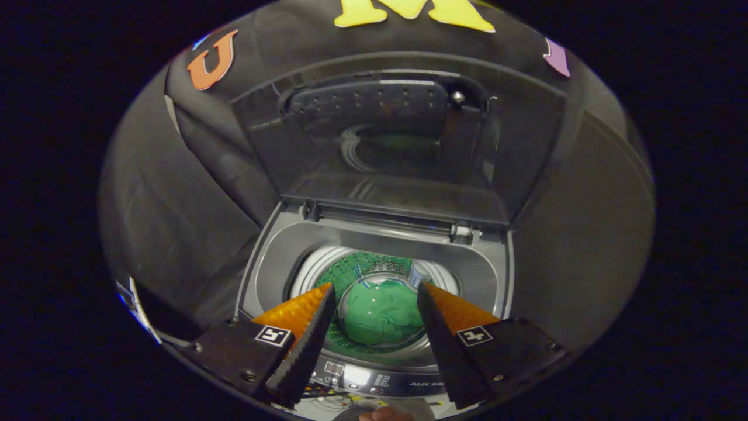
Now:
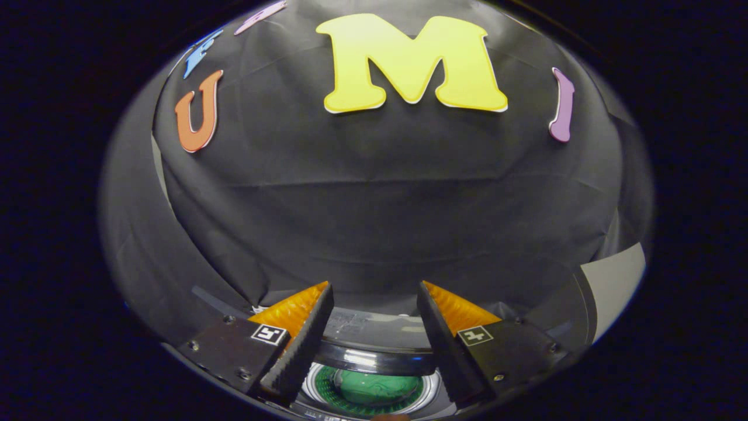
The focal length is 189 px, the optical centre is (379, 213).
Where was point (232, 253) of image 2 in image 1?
[244, 174]
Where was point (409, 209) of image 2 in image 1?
hidden
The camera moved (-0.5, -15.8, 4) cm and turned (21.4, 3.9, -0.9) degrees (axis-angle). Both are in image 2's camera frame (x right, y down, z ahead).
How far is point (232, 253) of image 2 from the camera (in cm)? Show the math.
Match in image 1: (244, 174)
Lens distortion: too large to triangulate
Estimated depth ≈ 59.5 cm
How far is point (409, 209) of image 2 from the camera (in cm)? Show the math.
Match in image 1: hidden, so can't triangulate
Estimated depth ≈ 40.5 cm
